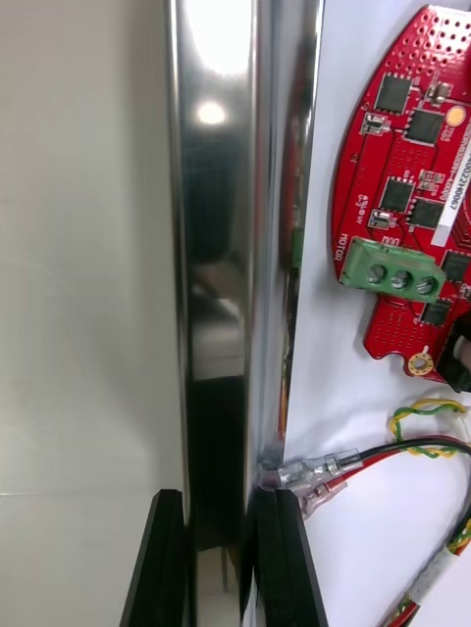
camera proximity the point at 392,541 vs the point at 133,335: The point at 133,335.
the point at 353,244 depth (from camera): 92 mm.
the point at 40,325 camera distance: 100 mm.
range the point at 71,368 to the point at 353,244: 80 mm.
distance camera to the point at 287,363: 111 mm.
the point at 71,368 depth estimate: 105 mm.
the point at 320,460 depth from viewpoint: 121 mm.
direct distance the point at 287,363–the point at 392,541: 79 mm.
